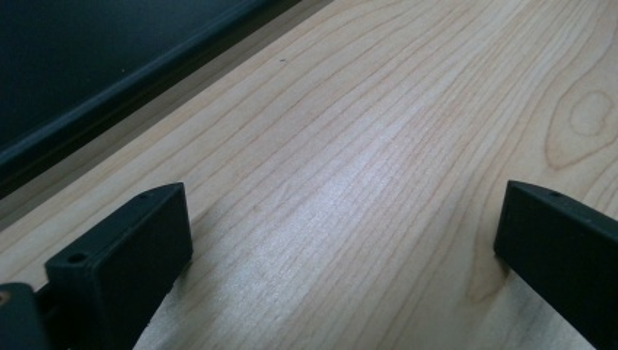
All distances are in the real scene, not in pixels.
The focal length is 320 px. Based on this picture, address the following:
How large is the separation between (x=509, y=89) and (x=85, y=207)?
16.7 cm

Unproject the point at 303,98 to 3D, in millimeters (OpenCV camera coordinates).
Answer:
(-2, -32, 133)

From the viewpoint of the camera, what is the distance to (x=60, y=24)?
14.6cm

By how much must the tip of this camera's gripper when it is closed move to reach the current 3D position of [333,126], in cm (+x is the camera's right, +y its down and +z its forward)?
(0.0, -2.7, 1.4)

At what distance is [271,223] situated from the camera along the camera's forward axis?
3.94 inches

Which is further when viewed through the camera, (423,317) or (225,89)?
(225,89)

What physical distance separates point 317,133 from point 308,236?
0.05 m

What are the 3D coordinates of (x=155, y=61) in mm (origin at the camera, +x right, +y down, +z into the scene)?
(-65, -48, 133)

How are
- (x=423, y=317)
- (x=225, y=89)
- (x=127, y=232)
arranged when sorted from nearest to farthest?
(x=127, y=232), (x=423, y=317), (x=225, y=89)

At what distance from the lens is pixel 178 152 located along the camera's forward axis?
112mm

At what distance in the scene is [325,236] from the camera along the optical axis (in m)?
0.09

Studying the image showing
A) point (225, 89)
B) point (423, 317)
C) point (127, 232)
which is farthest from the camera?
point (225, 89)

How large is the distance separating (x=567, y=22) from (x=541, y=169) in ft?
0.31

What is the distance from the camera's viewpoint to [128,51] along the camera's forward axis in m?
0.14

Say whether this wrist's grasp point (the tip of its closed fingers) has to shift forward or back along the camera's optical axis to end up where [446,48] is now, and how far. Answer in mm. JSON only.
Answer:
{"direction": "forward", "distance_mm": 33}

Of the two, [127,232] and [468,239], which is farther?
[468,239]

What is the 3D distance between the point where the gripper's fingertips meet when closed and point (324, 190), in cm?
0.5

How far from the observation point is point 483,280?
0.294 ft

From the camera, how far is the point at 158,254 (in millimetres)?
72

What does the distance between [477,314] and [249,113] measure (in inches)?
4.00

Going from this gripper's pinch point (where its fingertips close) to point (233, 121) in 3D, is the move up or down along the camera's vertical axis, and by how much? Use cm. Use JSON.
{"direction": "up", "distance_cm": 2.7}

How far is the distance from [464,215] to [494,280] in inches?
0.80

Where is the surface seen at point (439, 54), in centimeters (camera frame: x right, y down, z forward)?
(6.0, -5.5, 14.5)

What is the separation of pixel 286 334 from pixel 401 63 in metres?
0.12

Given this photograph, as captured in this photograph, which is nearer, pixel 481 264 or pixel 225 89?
pixel 481 264

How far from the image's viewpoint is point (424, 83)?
137 mm

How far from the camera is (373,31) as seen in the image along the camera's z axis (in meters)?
0.15
